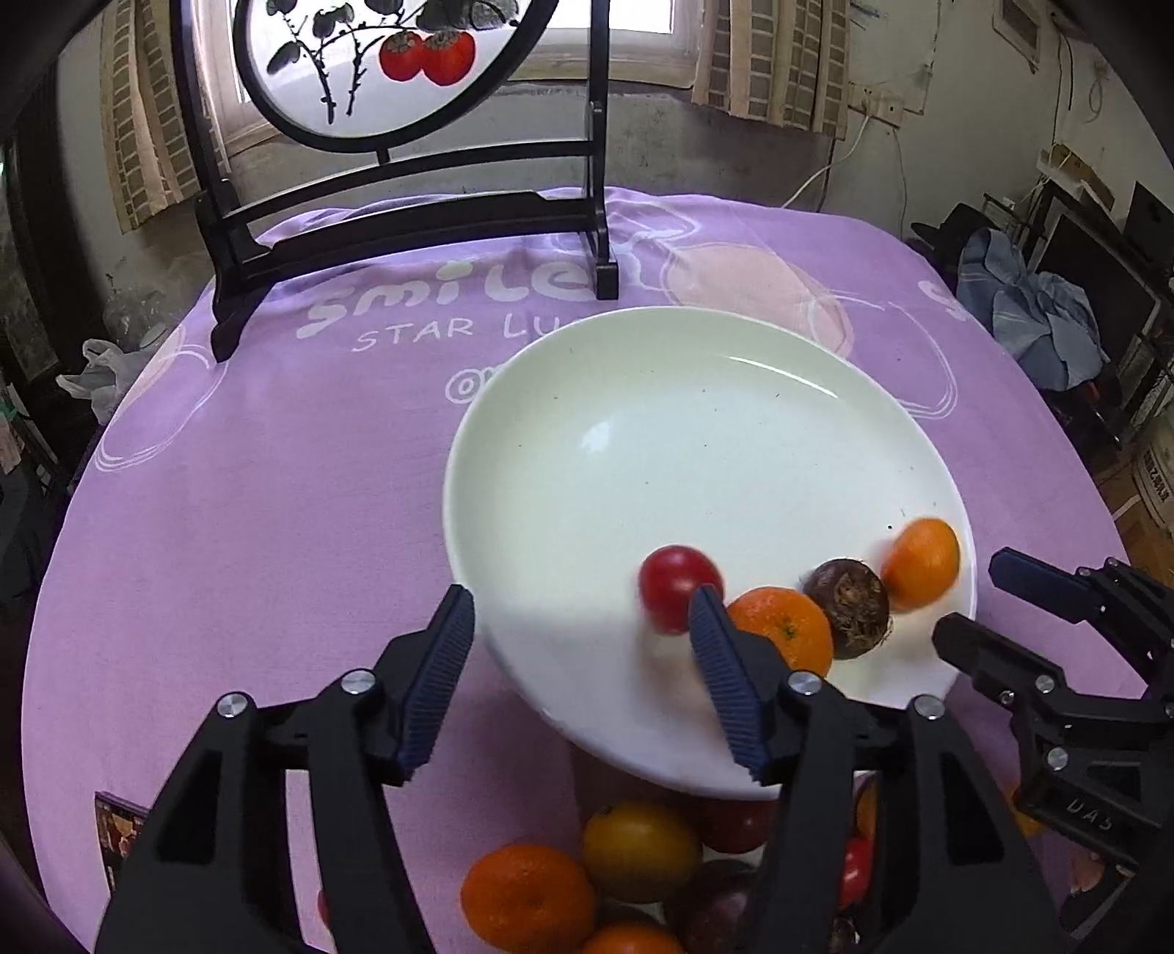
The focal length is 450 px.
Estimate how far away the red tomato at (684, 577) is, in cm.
16.1
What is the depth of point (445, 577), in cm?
18.4
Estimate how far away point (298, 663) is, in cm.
15.6
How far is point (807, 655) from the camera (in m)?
0.125
